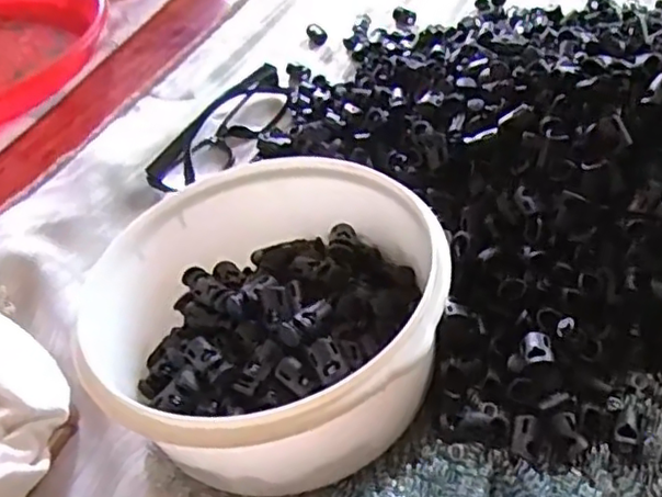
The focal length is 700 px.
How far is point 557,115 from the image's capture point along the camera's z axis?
352 millimetres

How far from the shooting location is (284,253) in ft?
1.218

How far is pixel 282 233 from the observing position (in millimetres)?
395

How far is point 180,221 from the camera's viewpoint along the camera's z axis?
365 mm

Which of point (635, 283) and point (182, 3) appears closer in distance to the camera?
point (635, 283)

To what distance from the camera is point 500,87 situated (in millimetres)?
380

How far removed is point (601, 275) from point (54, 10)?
58.2 cm

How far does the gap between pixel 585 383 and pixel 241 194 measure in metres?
0.198

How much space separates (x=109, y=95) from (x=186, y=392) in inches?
14.80

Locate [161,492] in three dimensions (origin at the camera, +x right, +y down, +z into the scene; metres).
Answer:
(-0.078, 0.113, 0.333)

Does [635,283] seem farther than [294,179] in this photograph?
No

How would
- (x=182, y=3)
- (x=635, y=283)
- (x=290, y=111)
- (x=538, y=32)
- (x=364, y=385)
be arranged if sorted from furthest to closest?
(x=182, y=3)
(x=290, y=111)
(x=538, y=32)
(x=635, y=283)
(x=364, y=385)

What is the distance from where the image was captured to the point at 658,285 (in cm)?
29.8

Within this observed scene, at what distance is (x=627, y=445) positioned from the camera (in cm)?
27.7

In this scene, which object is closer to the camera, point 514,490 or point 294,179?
point 514,490

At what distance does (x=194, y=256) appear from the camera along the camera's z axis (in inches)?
14.97

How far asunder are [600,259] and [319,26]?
1.222 feet

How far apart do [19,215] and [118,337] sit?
7.55 inches

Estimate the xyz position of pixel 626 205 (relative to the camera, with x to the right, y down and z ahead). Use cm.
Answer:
(13.8, -2.0, 31.4)

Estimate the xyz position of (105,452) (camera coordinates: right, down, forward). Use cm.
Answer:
(-11.0, 10.0, 35.4)

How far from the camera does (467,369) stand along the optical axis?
1.026ft

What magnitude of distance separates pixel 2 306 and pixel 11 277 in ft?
0.079

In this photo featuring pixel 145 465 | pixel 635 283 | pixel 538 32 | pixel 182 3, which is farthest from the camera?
pixel 182 3
